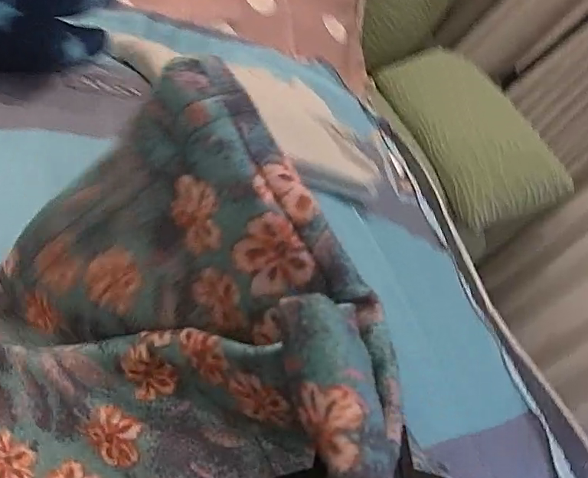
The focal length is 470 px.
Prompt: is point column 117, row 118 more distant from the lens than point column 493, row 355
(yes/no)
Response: No.

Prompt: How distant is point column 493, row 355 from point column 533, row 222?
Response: Approximately 766 millimetres.

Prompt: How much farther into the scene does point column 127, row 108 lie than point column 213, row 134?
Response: Approximately 225 millimetres.

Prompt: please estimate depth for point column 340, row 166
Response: Approximately 458 millimetres.

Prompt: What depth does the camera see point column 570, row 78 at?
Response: Approximately 1077 millimetres.

